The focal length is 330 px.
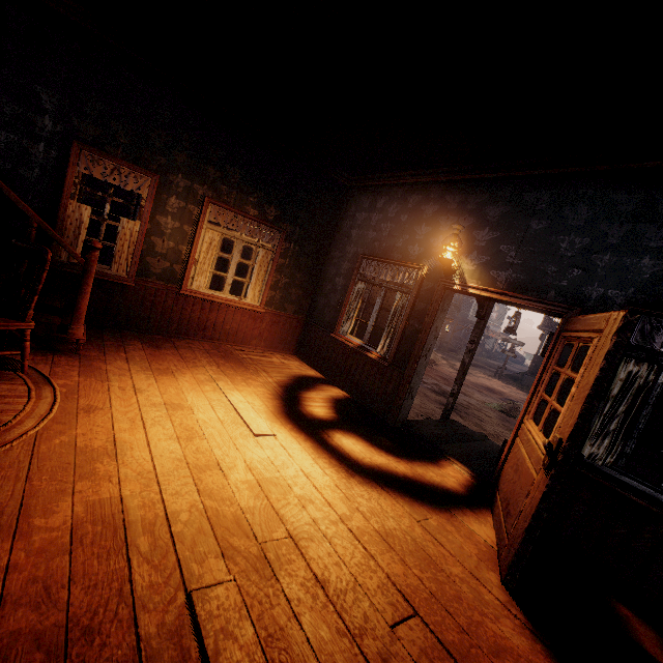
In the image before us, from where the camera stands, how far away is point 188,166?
521 cm

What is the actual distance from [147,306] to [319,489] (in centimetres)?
424

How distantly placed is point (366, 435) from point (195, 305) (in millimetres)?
3718

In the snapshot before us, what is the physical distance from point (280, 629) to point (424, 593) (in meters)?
1.04

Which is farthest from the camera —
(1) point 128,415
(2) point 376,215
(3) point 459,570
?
(2) point 376,215

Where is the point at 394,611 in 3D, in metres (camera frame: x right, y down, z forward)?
(0.38, 1.69, 2.00)

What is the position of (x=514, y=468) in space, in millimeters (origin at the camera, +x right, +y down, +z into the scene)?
(1828, 1372, 3314)

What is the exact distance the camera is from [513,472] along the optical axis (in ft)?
10.8

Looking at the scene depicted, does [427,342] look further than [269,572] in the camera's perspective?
Yes

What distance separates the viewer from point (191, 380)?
4289 millimetres

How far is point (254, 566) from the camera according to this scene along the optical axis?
1996 millimetres

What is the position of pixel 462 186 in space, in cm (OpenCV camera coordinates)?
(192, -212, 486)

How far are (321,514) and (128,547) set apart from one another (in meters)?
1.33

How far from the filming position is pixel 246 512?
94.3 inches

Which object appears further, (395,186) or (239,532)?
(395,186)

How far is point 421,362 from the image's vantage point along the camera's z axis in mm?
4949

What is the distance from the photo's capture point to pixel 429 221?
5.22 metres

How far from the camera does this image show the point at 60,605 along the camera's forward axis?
4.89 ft

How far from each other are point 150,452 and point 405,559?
2.15 meters

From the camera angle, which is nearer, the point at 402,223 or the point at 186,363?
the point at 186,363

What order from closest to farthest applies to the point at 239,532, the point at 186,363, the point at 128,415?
the point at 239,532, the point at 128,415, the point at 186,363

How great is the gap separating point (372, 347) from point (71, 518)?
443cm

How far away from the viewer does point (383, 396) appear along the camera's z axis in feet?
17.3
